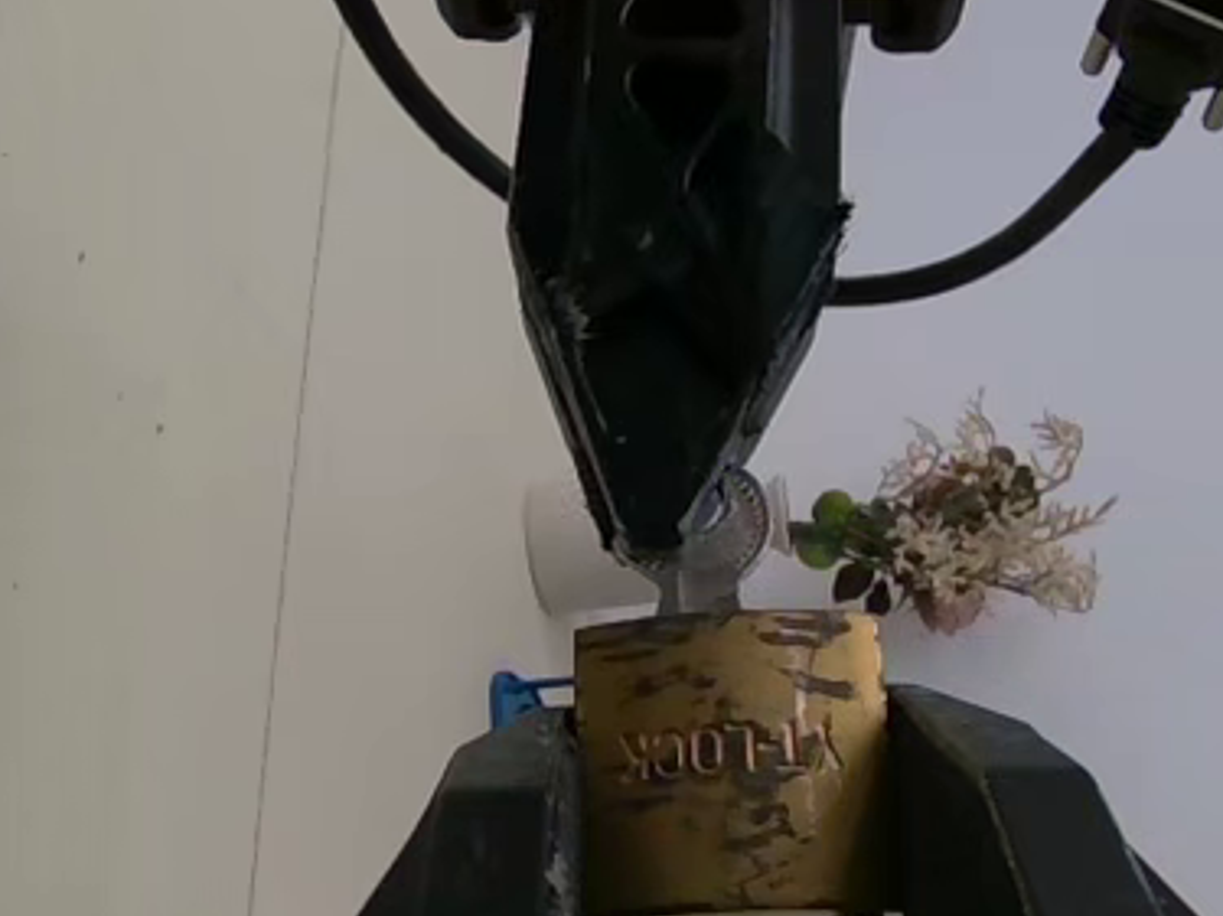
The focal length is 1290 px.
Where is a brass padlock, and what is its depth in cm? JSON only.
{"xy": [725, 722], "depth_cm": 9.6}
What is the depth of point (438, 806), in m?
0.081
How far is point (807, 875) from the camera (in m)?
0.092
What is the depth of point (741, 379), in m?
0.104
